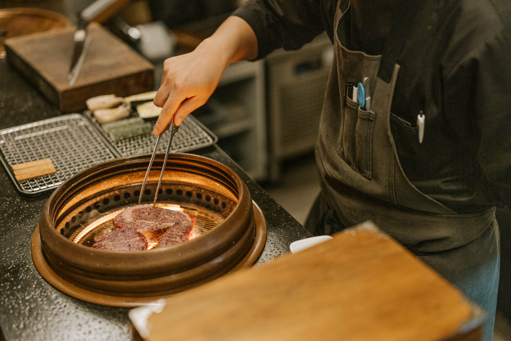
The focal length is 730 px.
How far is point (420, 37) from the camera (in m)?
1.017
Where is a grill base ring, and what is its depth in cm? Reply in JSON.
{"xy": [145, 299], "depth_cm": 96.1}
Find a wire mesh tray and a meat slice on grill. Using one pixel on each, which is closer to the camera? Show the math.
Wire mesh tray: pixel (147, 141), depth ≈ 132.4 cm
Meat slice on grill: pixel (149, 220), depth ≈ 110.3 cm
Depths: 110.3 < 132.4
Closer to the camera: meat slice on grill
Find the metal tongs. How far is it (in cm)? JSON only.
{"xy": [150, 162], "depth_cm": 112.9}
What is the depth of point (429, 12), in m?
1.005
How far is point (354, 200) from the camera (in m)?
1.177
